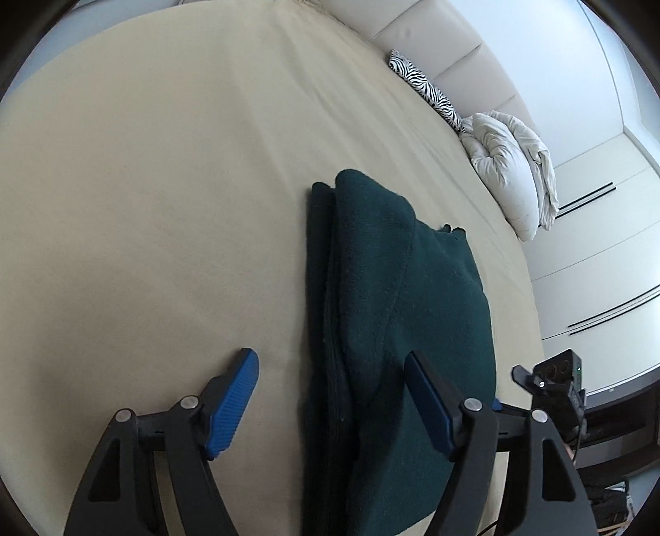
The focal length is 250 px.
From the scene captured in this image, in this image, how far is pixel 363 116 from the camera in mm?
298

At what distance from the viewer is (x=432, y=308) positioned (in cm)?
14.3

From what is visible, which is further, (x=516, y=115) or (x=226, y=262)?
(x=516, y=115)

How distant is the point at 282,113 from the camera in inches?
7.30

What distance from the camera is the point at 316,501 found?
0.10 m

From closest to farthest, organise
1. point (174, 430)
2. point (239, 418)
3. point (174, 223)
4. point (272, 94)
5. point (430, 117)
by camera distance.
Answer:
point (174, 430) → point (239, 418) → point (174, 223) → point (272, 94) → point (430, 117)

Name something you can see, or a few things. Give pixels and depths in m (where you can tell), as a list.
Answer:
- headboard (433, 50)
- beige bed (144, 206): 0.095 m
- white duvet (512, 173): 0.834 m
- zebra pillow (429, 95): 0.968 m

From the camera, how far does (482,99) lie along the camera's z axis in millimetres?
1082

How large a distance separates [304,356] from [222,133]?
0.15 meters

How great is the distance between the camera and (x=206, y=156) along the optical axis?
0.12 meters

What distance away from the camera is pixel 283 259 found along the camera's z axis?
0.457 ft

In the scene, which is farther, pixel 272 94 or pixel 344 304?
pixel 272 94

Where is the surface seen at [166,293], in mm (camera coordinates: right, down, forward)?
(-71, 4, 93)

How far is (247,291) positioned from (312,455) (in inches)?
3.60

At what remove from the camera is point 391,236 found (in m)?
0.14

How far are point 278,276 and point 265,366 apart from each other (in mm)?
48

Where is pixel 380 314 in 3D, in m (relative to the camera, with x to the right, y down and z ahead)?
(0.025, 0.015, 0.123)

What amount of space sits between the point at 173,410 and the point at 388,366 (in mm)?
93
